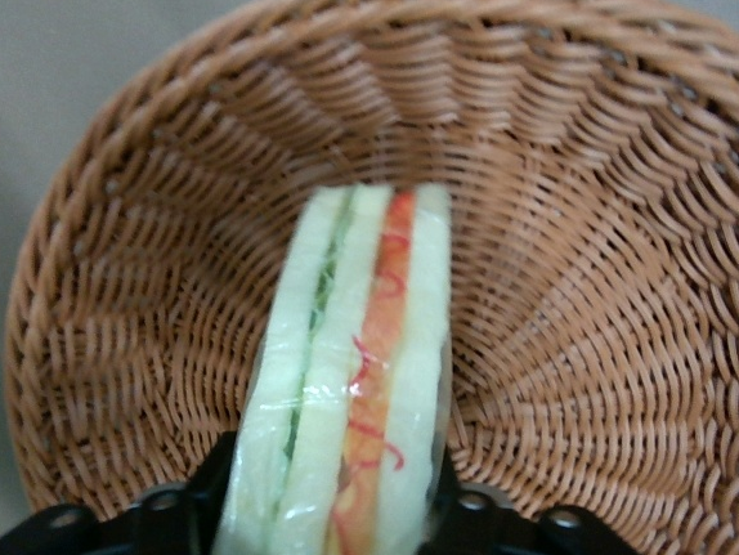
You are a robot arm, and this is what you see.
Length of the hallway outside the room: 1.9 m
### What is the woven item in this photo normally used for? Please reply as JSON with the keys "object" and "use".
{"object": "basket", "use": "holding or carrying things"}

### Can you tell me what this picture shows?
A clear-wrapped sandwich with white bread and green and orange-red fillings is between black gripper fingers, in front of a woven brown basket.

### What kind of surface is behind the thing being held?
It is the inside of a round, woven brown wicker basket.

### Which is further into the scene, the spot at (292, 352) or the spot at (711, 375)?
the spot at (711, 375)

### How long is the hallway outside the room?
The hallway outside the room is 1.9 m long.

